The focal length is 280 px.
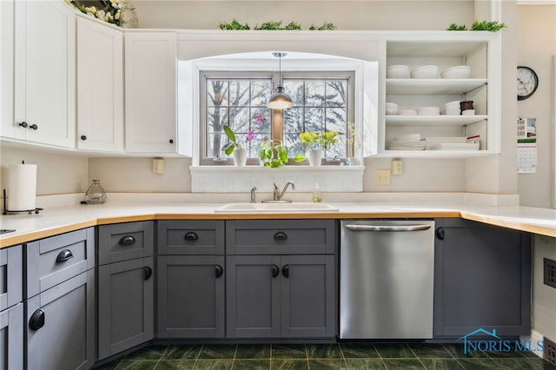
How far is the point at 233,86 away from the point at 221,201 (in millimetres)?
1042

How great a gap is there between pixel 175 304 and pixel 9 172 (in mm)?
1230

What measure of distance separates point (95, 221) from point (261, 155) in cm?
127

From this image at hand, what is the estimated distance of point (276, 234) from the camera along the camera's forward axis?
1.80 meters

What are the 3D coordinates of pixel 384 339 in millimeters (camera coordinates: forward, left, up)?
(1861, -695, -1007)

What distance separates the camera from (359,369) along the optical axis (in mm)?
1673

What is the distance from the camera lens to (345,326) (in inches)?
72.1

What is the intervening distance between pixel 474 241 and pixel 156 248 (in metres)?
2.05

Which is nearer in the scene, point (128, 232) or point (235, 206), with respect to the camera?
point (128, 232)

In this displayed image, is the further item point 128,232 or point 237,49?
point 237,49

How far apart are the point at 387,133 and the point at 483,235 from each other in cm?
108

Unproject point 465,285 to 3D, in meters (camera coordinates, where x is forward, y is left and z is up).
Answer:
(1.86, -1.22, -0.65)

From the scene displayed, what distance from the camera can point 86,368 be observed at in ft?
4.97

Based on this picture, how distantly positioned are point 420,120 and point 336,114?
0.70m

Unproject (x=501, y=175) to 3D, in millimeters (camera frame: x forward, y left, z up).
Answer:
(2164, -1699, 69)

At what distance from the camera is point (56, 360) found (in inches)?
51.5

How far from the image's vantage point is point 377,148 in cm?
216

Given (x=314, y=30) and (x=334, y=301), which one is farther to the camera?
(x=314, y=30)

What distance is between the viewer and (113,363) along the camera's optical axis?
172 cm

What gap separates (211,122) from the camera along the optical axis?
8.45 feet

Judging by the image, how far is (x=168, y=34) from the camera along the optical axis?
2.11 m
